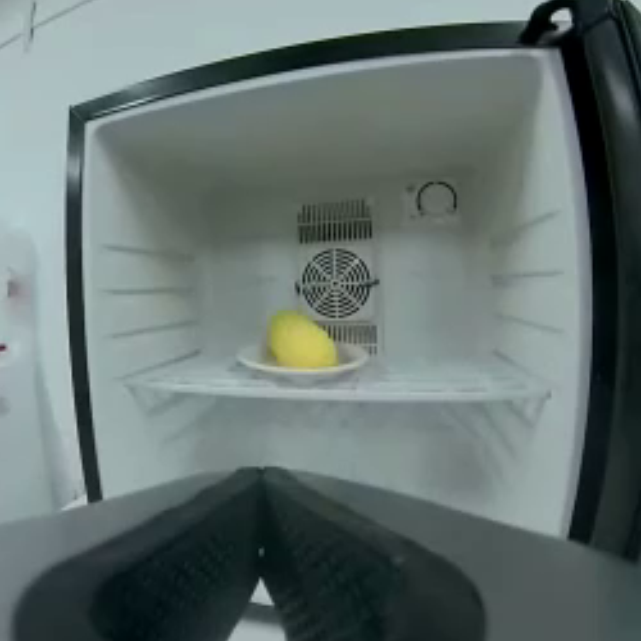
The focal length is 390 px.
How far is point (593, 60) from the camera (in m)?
0.17
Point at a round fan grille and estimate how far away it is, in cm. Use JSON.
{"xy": [337, 280], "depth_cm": 44.4}
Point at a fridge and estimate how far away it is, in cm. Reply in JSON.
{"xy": [508, 208], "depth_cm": 31.8}
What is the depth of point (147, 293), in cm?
38.7
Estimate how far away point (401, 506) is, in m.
0.08
